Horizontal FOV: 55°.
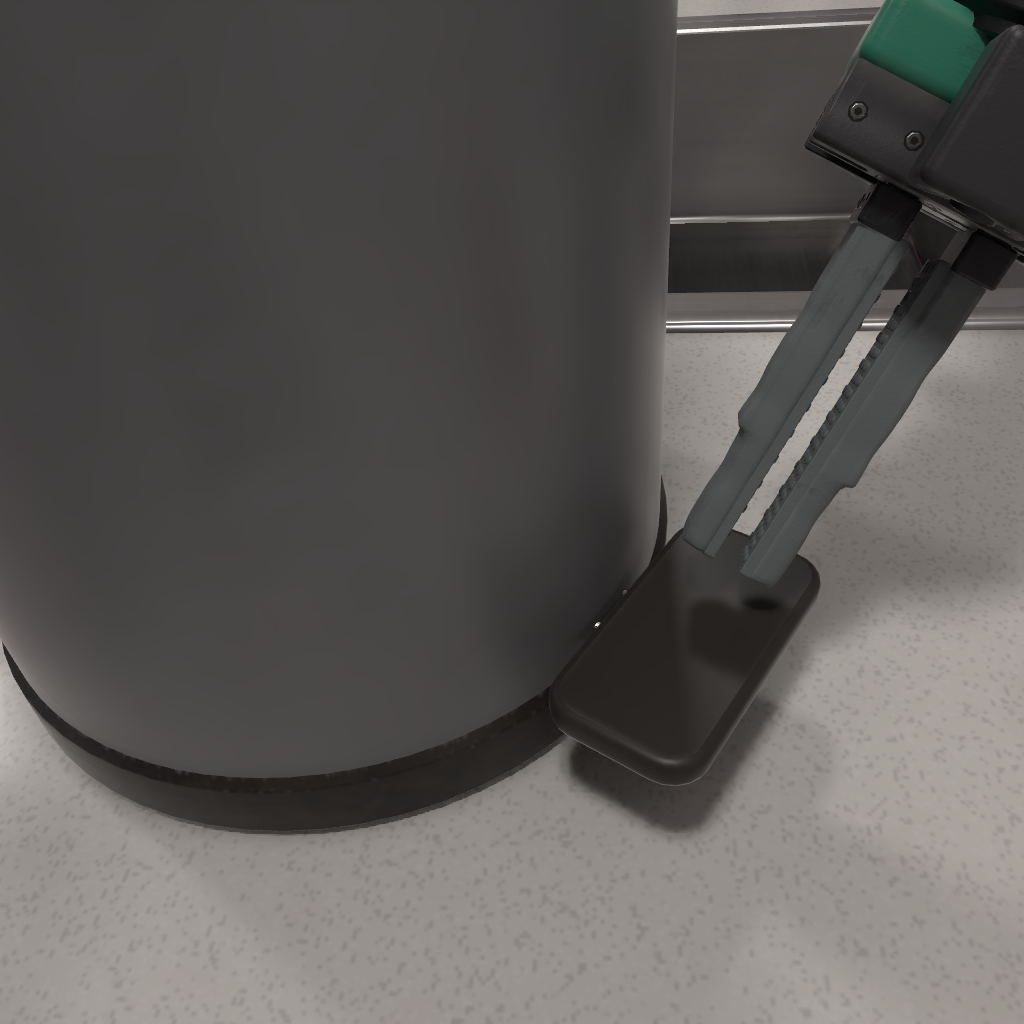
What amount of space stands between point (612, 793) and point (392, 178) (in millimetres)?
199

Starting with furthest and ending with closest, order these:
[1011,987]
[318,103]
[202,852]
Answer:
[202,852] > [1011,987] > [318,103]

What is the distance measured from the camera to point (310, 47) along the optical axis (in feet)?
0.530

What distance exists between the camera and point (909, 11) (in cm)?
22.9

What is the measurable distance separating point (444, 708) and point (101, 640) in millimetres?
93

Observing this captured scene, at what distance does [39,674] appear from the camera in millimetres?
288

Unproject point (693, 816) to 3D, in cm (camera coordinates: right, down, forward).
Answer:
(5.5, 9.1, 29.5)

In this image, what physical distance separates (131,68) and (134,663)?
0.501 ft

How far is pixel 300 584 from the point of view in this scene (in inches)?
9.21

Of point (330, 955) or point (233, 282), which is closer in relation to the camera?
point (233, 282)

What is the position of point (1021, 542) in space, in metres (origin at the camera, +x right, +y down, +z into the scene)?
(0.192, 0.012, 0.370)

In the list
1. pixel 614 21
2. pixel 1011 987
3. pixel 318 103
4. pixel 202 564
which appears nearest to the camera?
pixel 318 103

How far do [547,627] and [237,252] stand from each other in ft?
0.480

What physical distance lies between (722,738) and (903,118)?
16.3 cm

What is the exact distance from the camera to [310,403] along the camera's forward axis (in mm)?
203

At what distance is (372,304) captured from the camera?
0.194 m

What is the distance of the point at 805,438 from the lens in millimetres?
426

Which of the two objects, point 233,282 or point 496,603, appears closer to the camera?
point 233,282

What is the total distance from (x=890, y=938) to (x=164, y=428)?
0.226 meters

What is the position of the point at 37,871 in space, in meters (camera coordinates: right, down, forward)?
(-0.144, 0.109, 0.297)

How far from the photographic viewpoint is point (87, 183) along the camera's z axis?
167 mm

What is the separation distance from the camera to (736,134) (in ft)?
2.997
